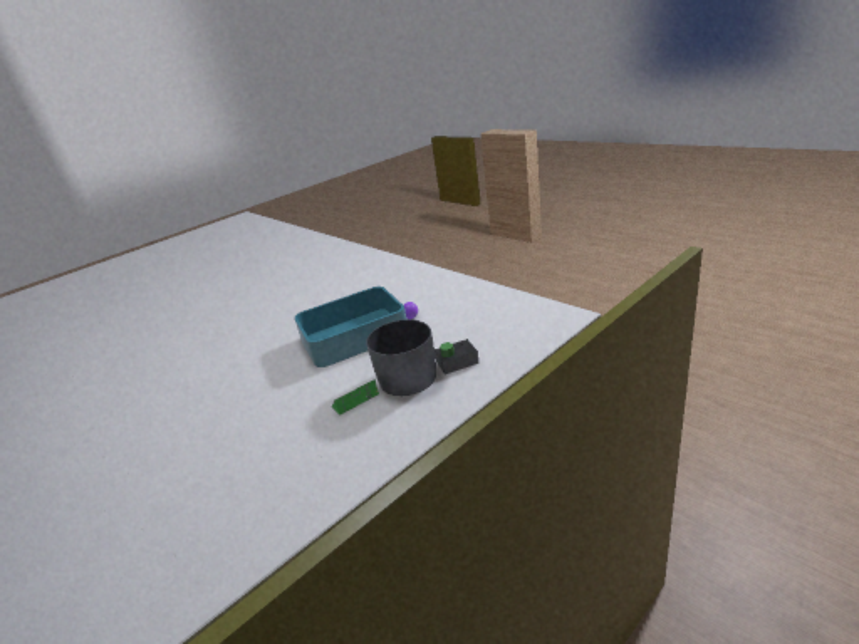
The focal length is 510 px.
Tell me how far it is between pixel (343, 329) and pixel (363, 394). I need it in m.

0.290

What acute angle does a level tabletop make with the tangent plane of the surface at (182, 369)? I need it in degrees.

0

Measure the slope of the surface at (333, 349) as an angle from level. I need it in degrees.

90

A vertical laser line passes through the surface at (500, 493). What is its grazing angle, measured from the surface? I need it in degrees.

0

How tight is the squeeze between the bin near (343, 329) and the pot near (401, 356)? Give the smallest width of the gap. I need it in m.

0.084

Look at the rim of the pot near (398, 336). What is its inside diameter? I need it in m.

0.117

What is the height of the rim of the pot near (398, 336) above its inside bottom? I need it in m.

0.089

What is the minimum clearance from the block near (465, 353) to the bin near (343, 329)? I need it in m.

0.132

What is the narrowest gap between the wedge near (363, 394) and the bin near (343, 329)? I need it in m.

0.123

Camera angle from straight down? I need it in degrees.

61

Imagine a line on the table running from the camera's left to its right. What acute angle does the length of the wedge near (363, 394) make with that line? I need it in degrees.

35

